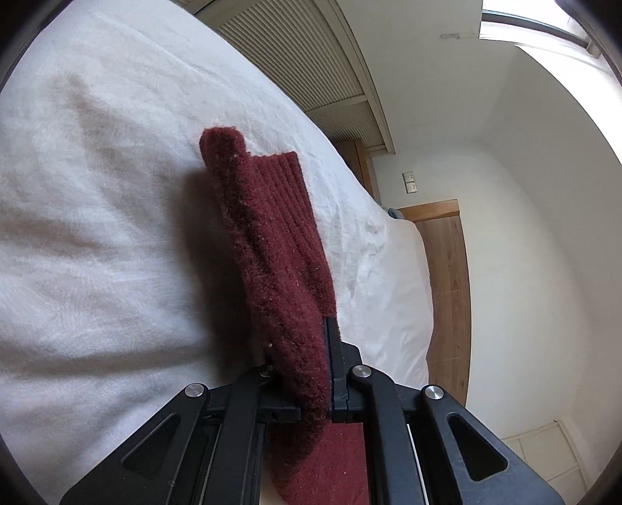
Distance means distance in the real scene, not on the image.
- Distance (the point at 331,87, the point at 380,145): 0.8 m.
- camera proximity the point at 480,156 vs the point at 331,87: The point at 331,87.
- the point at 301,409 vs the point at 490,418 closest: The point at 301,409.
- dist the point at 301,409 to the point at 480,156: 1.9 m.
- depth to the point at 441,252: 1.5 m.
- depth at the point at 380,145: 1.5 m.
